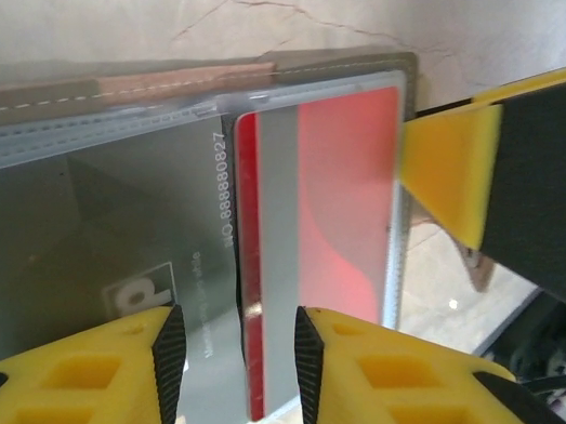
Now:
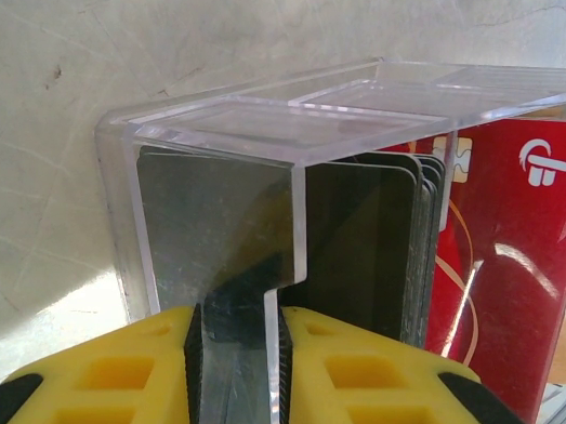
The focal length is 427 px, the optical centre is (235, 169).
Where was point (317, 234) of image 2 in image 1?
moved
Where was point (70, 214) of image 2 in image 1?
out of view
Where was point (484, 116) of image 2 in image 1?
out of view
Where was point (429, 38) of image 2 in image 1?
out of view
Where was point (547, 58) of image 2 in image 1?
out of view
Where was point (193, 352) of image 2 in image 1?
on the gripper
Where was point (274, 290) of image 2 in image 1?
moved
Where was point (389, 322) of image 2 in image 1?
moved
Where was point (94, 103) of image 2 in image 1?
out of view
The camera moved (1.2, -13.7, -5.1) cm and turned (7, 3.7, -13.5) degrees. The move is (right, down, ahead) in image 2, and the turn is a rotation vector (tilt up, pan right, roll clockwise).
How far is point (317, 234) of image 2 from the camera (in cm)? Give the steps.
Same point in image 1: it moved, so can't triangulate
Depth ≈ 8.1 cm
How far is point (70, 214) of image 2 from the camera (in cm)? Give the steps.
Same point in image 1: out of view, so can't triangulate
Depth ≈ 9.4 cm
